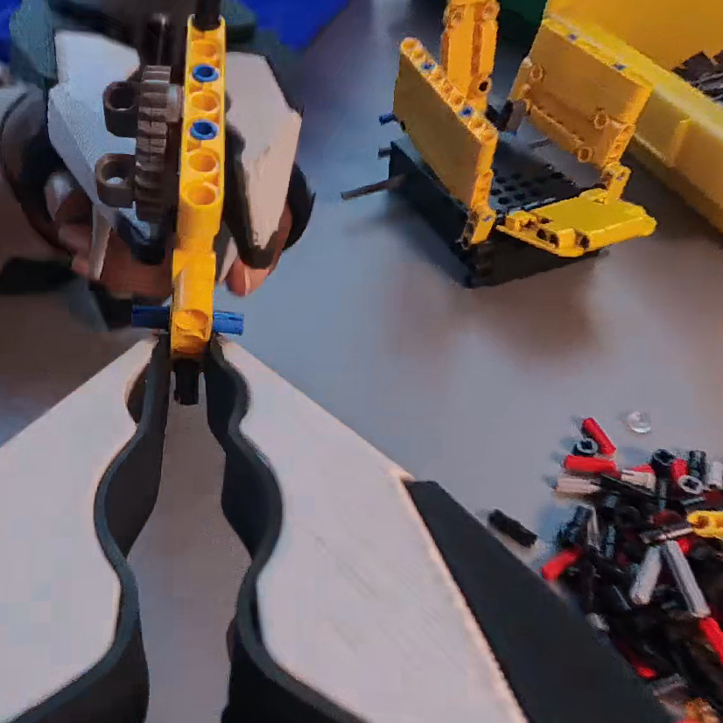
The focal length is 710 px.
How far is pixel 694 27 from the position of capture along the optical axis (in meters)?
0.484

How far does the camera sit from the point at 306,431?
105 mm

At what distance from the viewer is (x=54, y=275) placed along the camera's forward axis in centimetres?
34.9

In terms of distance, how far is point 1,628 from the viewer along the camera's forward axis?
65 mm

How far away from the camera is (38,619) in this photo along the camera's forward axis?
0.067 m

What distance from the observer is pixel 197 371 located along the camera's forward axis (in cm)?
13.7

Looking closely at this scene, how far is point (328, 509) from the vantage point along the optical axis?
0.091 m
